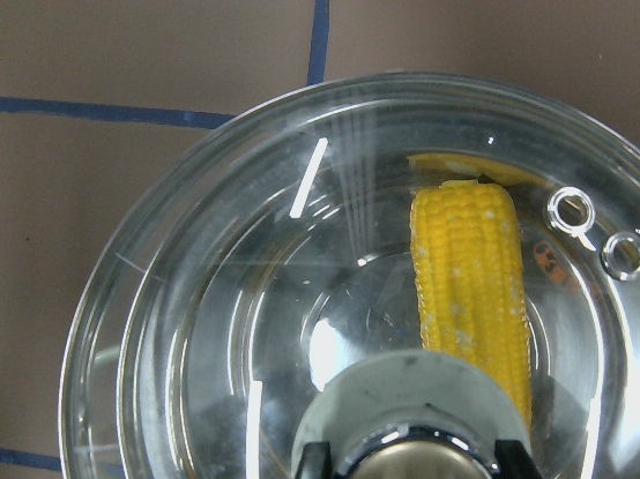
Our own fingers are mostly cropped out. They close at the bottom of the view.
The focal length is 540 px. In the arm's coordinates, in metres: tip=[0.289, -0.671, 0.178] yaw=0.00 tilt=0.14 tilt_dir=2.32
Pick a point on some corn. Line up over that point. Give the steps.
Corn: at (466, 248)
Going straight down, the gripper lands at: (411, 470)
Error right in the picture: about 0.022 m
Error up in the picture: about 0.069 m
Picture right, in the arm's axes = (cos(yaw), sin(yaw)) = (cos(0.00), sin(0.00)) = (1.000, 0.000)
Picture up, in the arm's axes = (-sin(yaw), cos(yaw)) = (0.000, 1.000)
Move = error right * picture right + error up * picture up = 0.022 * (1.000, 0.000) + 0.069 * (0.000, 1.000) = (0.022, 0.069) m
Target = tip + move = (0.289, -0.671) + (0.022, 0.069) = (0.311, -0.602) m
Distance to move = sqrt(0.022^2 + 0.069^2) = 0.072 m
Lined up already (within 0.02 m)? 0.072 >= 0.02, so no
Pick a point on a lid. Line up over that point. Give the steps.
Lid: at (255, 276)
Going straight down, the gripper lands at: (411, 470)
Error right in the picture: about -0.075 m
Error up in the picture: about 0.058 m
Picture right, in the arm's axes = (cos(yaw), sin(yaw)) = (cos(0.00), sin(0.00)) = (1.000, 0.000)
Picture up, in the arm's axes = (-sin(yaw), cos(yaw)) = (0.000, 1.000)
Move = error right * picture right + error up * picture up = -0.075 * (1.000, 0.000) + 0.058 * (0.000, 1.000) = (-0.075, 0.058) m
Target = tip + move = (0.289, -0.671) + (-0.075, 0.058) = (0.214, -0.613) m
Distance to move = sqrt((-0.075)^2 + 0.058^2) = 0.095 m
Lined up already (within 0.02 m)? 0.095 >= 0.02, so no
